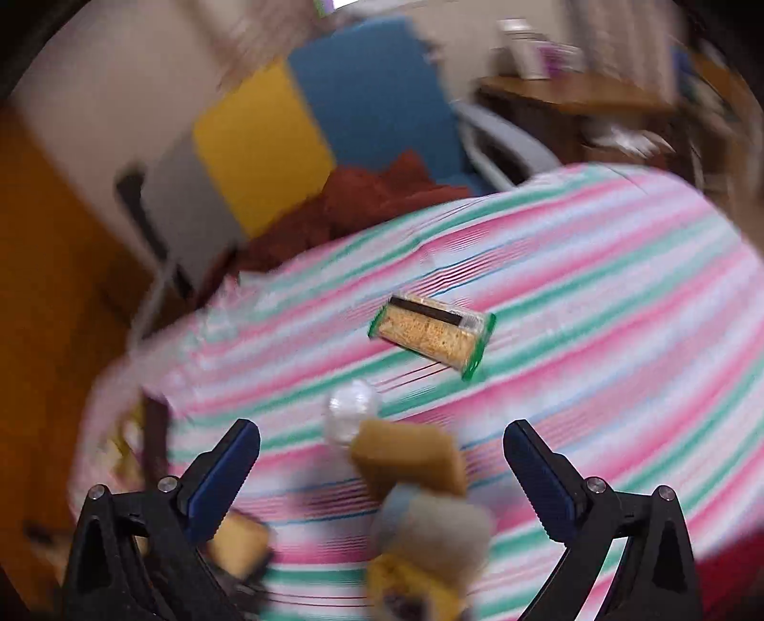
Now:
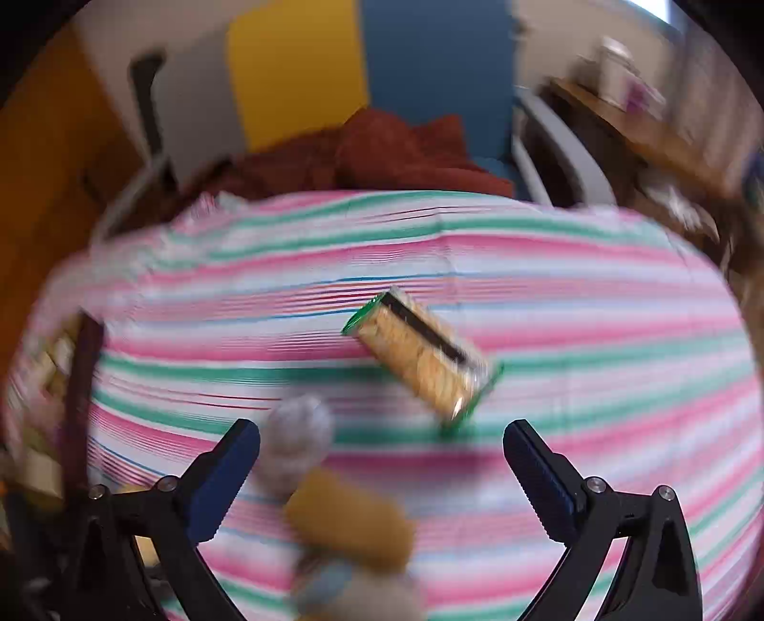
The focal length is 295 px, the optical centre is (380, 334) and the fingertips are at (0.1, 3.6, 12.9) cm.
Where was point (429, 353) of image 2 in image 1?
[433, 324]
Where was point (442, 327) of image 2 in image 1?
[438, 304]
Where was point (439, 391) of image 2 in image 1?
[449, 348]
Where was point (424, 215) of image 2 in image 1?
[405, 236]
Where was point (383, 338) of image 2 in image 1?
[398, 327]
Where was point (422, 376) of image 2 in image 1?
[433, 341]
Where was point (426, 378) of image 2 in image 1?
[436, 341]
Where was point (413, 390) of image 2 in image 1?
[430, 355]
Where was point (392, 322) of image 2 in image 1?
[401, 313]
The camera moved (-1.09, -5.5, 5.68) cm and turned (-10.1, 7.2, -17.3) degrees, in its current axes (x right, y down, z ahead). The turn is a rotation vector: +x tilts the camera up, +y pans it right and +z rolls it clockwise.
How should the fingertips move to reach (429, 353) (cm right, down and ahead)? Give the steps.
Match in image 1: (433, 324)
Lens distortion: small
Corrected for the turn = (433, 324) rotated by (10.1, -7.2, 17.3) degrees = (405, 283)
Shift in y = 283 − 353 = -70 px
Pixels from centre = 283 − 334 = -51 px
Depth = (focal length × move down − pixels from centre × move ahead) ÷ shift = (295 × (-5.5) − (-51) × 5.68) ÷ (-70) = (-1622.5 − (-289.68)) ÷ (-70) = -1332.82 ÷ (-70) = 19.0 cm
Right of the camera = (x − centre x) × depth ÷ focal length = (429 − 380) × 19.0 ÷ 295 = 3.2 cm
Down from the camera = (y − centre y) × depth ÷ focal length = (353 − 334) × 19.0 ÷ 295 = 1.2 cm
From the fingertips = (right, down, depth) − fingertips = (3.2, 1.2, 19.0) − (0.1, 3.6, 12.9) = (3.1, -2.4, 6.1) cm
Would closing now pinch that exact spot? no
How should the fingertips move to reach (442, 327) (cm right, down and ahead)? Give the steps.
Match in image 1: (438, 304)
Lens distortion: small
Corrected for the turn = (438, 304) rotated by (10.1, -7.2, 17.3) degrees = (416, 265)
Shift in y = 265 − 327 = -62 px
Pixels from centre = 265 − 334 = -69 px
Depth = (focal length × move down − pixels from centre × move ahead) ÷ shift = (295 × (-5.5) − (-69) × 5.68) ÷ (-62) = (-1622.5 − (-391.92)) ÷ (-62) = -1230.58 ÷ (-62) = 19.8 cm
Right of the camera = (x − centre x) × depth ÷ focal length = (442 − 380) × 19.8 ÷ 295 = 4.2 cm
Down from the camera = (y − centre y) × depth ÷ focal length = (327 − 334) × 19.8 ÷ 295 = -0.5 cm
From the fingertips = (right, down, depth) − fingertips = (4.2, -0.5, 19.8) − (0.1, 3.6, 12.9) = (4.1, -4.1, 6.9) cm
Would closing now pinch that exact spot? no
